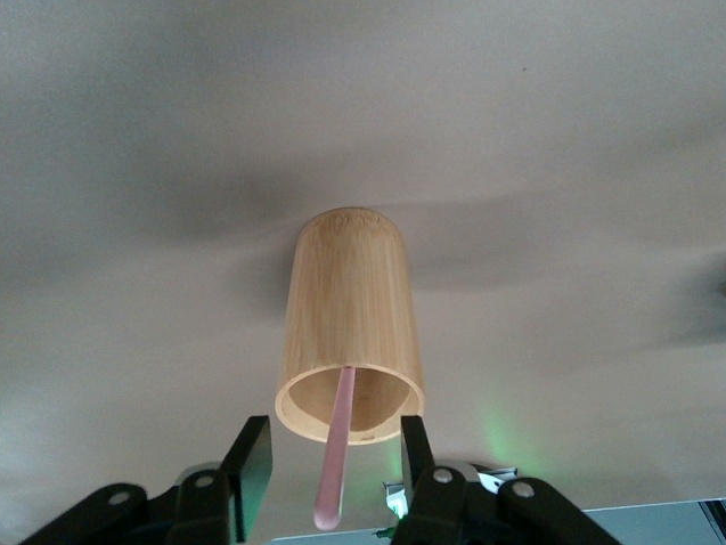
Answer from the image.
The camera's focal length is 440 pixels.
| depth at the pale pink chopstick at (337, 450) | 6.0 in |
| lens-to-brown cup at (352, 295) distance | 9.4 in |
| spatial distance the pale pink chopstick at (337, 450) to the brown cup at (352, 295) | 3.9 in |
